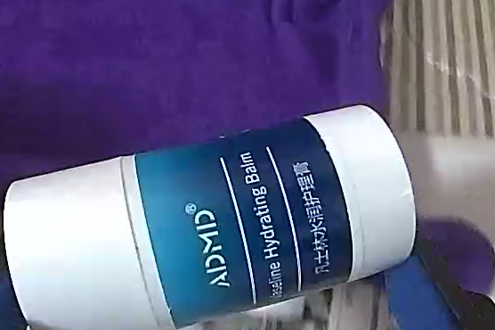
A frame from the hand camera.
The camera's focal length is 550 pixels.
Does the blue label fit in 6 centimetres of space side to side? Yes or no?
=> yes
